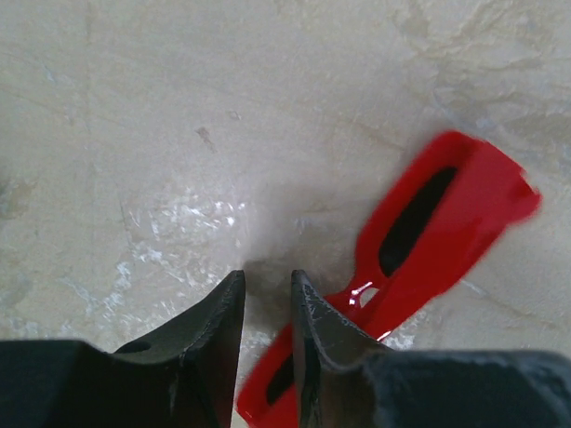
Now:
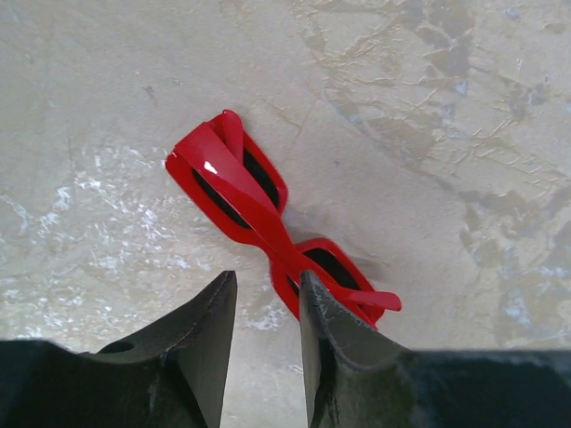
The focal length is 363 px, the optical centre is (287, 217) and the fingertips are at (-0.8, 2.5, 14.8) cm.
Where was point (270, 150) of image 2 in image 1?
[364, 187]
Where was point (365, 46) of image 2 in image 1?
[491, 14]
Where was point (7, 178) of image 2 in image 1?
[65, 258]
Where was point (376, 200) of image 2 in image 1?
[526, 236]
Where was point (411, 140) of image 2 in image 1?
out of view
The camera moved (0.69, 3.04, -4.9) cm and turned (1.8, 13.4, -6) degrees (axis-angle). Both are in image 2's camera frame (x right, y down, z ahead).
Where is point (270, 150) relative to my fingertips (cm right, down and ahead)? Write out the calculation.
Match in image 1: (364, 187)
Lens distortion: small
Corrected for the turn = (364, 187) rotated by (-1.8, -13.4, 6) degrees = (280, 203)
Shift in y = 203 - 150 = 53 px
Pixels from centre = 203 - 217 = -14 px
Depth = (focal length * move down - pixels from centre * move ahead) / shift = (363 * 3.04 - (-14) * (-4.9)) / 53 = (1103.52 - 68.6) / 53 = 1034.92 / 53 = 19.5 cm
Right of the camera = (x - centre x) * depth / focal length = (270 - 287) * 19.5 / 363 = -0.9 cm
Down from the camera = (y - centre y) * depth / focal length = (150 - 217) * 19.5 / 363 = -3.6 cm
Offset = (right, down, depth) - fingertips = (-0.9, -3.6, 19.5) - (-0.8, 2.5, 14.8) = (-0.1, -6.1, 4.7) cm
Would the fingertips close on that exact spot? no
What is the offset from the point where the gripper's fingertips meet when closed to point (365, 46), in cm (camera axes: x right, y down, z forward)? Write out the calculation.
Match in image 1: (491, 14)
Lens distortion: small
Corrected for the turn = (491, 14) rotated by (-1.8, -13.4, 6) degrees = (405, 63)
Shift in x = 405 - 365 = 40 px
Pixels from centre = 405 - 287 = 118 px
Depth = (focal length * move right - pixels from centre * move ahead) / shift = (363 * 0.69 - 118 * (-4.9)) / 40 = (250.47 - (-578.2)) / 40 = 828.67 / 40 = 20.7 cm
Right of the camera = (x - centre x) * depth / focal length = (365 - 287) * 20.7 / 363 = 4.4 cm
Down from the camera = (y - centre y) * depth / focal length = (46 - 217) * 20.7 / 363 = -9.8 cm
Offset = (right, down, depth) - fingertips = (4.4, -9.8, 20.7) - (-0.8, 2.5, 14.8) = (5.2, -12.3, 5.9) cm
Would the fingertips close on that exact spot? no
